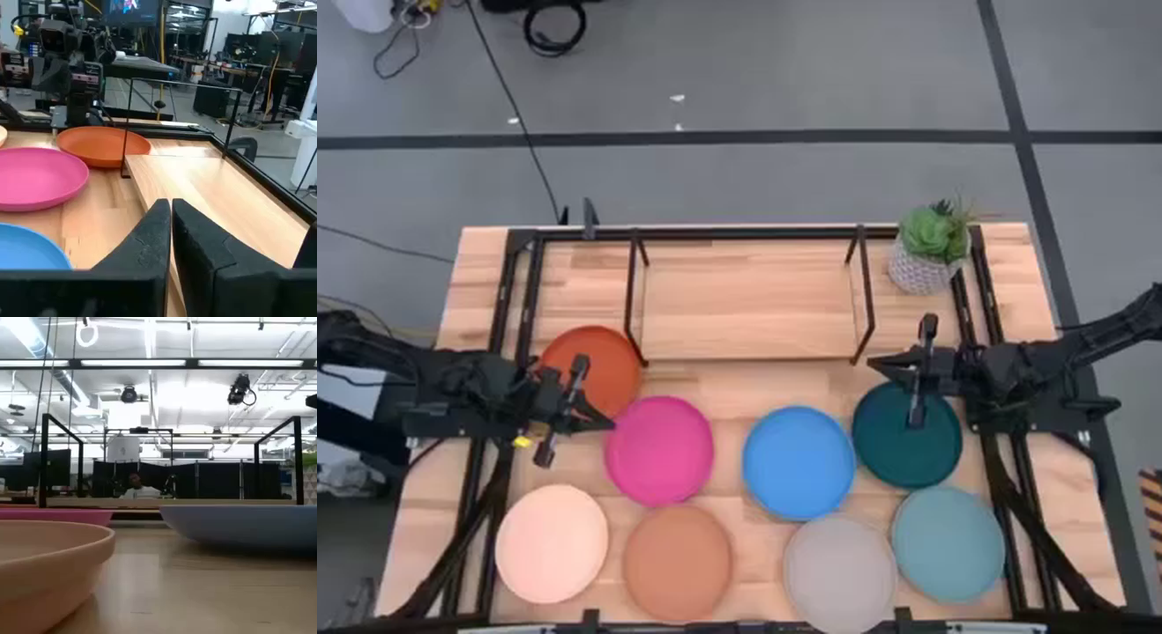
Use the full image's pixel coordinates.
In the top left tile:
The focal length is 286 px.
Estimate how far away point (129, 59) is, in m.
1.272
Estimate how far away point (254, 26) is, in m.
4.076
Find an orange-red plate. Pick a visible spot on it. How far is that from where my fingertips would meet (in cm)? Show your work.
Where the fingertips would meet: at (174, 209), depth ≈ 10.9 cm
Orange-red plate: at (100, 144), depth ≈ 64.7 cm
Forward = object depth - fingertip depth = 64.7 - 10.9 = 53.8 cm
Right of the fingertips ≈ -11.4 cm
Down from the fingertips ≈ -5.4 cm
Straight-line distance = √(forward² + right² + down²) = √(53.8² + (-11.4)² + (-5.4)²) = 55.3 cm
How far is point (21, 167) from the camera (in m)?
0.508
